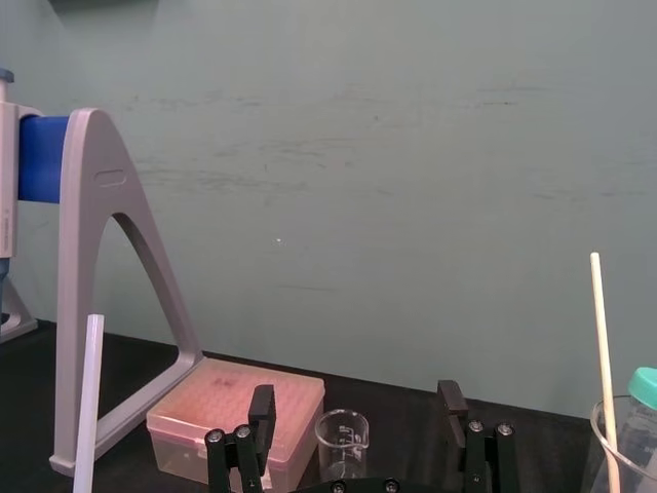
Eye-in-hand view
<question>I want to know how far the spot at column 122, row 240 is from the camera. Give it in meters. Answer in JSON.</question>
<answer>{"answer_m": 0.808}</answer>
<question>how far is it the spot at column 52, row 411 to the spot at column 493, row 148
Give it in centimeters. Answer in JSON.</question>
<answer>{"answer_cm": 60.8}</answer>
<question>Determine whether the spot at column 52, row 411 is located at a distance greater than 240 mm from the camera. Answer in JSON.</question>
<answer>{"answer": true}</answer>
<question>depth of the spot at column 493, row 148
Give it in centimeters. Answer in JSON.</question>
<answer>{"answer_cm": 57.0}</answer>
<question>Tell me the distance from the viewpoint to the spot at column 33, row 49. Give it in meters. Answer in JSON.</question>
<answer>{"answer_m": 0.758}</answer>
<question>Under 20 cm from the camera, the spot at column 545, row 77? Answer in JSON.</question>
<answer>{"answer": false}</answer>
